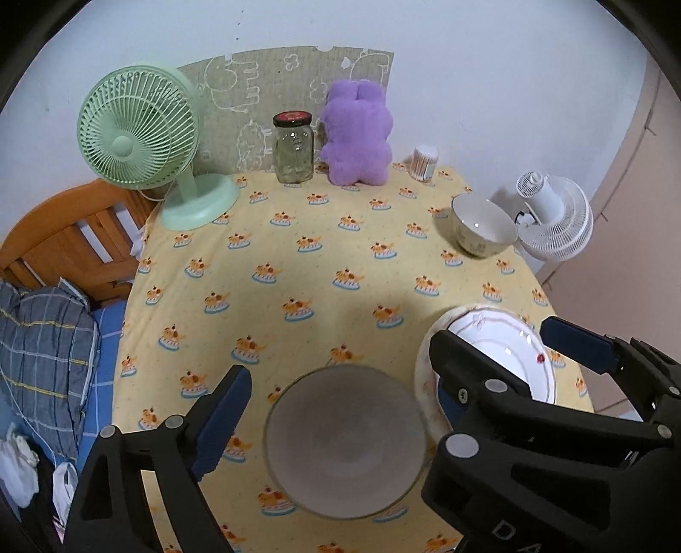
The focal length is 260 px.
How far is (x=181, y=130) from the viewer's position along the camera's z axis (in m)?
0.241

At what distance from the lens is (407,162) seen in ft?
1.926

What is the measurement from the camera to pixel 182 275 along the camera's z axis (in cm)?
35.0

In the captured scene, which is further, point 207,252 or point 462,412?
point 207,252

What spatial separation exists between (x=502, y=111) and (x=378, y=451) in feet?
2.581

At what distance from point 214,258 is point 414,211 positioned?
14.33 inches

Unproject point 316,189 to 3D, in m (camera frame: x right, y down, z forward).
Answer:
(-0.053, -0.212, 0.483)

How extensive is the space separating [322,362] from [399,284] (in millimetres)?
158

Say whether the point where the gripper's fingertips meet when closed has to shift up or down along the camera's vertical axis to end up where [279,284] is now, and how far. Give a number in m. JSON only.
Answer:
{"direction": "up", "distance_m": 0.052}

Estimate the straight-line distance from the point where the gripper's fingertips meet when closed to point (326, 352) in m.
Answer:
0.178

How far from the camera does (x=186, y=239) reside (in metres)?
0.392

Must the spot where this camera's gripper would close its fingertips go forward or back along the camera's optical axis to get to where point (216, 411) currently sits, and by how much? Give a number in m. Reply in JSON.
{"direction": "back", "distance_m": 0.049}

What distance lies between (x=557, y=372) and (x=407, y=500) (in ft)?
0.986

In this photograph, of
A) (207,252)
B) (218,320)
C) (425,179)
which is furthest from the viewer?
(425,179)

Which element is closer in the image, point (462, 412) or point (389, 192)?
point (462, 412)

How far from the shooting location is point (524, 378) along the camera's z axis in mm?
266

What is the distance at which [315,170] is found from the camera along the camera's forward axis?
52.3cm

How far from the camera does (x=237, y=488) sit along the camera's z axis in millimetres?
207

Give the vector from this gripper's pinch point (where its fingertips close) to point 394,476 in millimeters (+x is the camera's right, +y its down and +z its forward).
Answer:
(38, 97, 27)

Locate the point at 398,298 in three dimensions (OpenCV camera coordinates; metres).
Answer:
(0.075, 0.002, 0.354)

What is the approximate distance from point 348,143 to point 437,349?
0.448 m

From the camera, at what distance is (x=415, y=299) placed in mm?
355

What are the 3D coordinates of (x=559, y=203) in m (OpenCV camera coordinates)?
(0.615, -0.266, 0.520)

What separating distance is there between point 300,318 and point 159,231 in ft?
1.129

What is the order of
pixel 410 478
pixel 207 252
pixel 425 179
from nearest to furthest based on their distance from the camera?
pixel 410 478 → pixel 207 252 → pixel 425 179

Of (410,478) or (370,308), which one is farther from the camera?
(370,308)

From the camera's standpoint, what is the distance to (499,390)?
63mm
